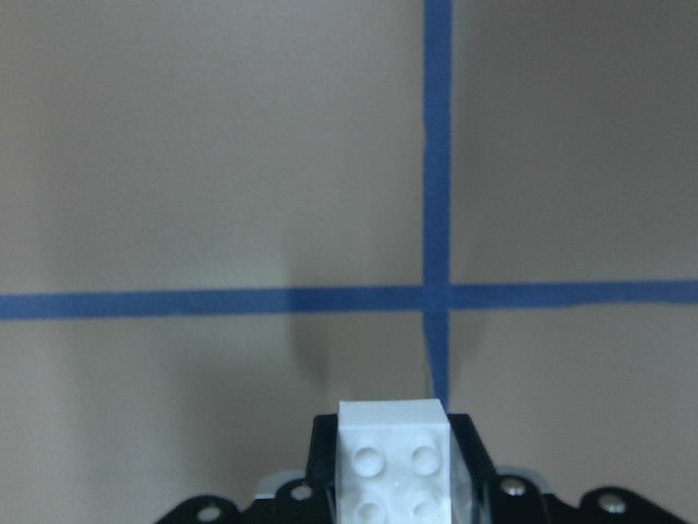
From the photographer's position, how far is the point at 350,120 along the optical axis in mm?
182

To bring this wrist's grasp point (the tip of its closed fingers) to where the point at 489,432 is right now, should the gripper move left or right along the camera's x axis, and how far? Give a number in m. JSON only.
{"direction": "right", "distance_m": 0.040}

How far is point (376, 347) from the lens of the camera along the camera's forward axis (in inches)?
7.46

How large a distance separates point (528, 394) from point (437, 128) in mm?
106

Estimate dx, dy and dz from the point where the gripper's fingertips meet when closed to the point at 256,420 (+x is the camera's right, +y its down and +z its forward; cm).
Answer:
(-4.9, 0.3, 3.4)

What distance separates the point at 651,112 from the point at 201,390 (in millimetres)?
195

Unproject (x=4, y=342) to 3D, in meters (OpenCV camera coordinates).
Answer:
(-0.131, 0.029, 0.190)

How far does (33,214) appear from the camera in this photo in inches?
7.26

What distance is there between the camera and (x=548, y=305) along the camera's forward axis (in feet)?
0.622

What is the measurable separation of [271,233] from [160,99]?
6.1cm

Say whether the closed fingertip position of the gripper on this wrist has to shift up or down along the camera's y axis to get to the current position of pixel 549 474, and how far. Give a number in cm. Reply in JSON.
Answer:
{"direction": "down", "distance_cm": 2.5}

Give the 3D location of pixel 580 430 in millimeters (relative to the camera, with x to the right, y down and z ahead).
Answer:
(89, 65, 196)

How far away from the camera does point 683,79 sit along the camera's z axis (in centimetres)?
18.1

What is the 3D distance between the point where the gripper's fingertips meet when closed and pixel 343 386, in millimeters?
37

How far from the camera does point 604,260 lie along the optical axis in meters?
0.188

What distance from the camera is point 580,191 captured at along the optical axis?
18.5 centimetres

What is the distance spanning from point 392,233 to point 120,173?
101 mm

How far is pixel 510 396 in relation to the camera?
0.194m

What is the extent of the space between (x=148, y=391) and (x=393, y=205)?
11.6 centimetres

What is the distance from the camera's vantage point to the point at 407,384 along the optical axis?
191 mm

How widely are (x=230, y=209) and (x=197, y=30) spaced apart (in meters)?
0.063

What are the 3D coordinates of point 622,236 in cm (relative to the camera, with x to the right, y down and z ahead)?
(10.0, -1.0, 18.7)
